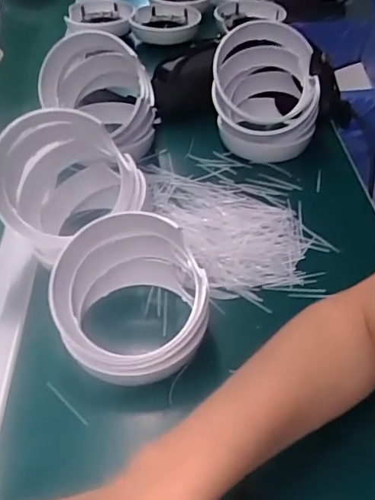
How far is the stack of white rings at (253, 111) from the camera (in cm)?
61.2
